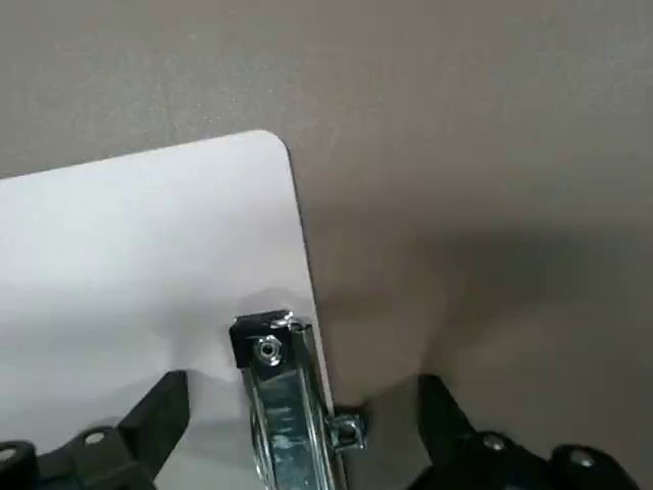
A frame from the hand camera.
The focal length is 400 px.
Are my finger tips less than 0.01 m off from the small shiny metal clip? Write 1 for yes and 0 for no. 0
